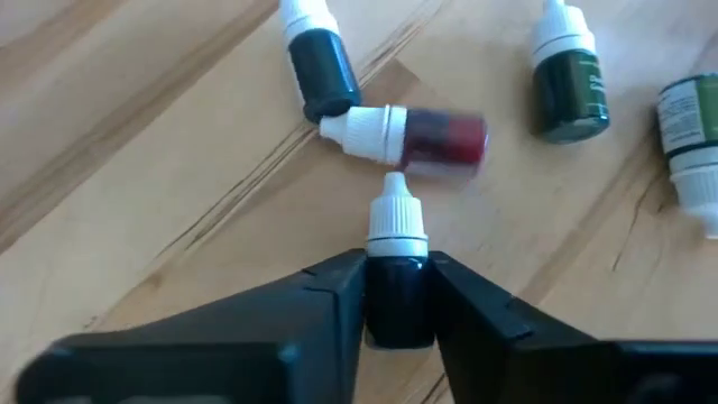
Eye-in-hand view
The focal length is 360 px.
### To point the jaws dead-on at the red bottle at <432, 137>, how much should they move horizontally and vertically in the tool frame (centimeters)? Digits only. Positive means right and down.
+0.8, -3.6

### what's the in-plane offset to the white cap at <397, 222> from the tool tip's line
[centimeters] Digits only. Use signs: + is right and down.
-0.3, -1.8

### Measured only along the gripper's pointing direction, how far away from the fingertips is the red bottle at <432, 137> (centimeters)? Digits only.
0.8

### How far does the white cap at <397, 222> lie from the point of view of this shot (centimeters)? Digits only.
9.4

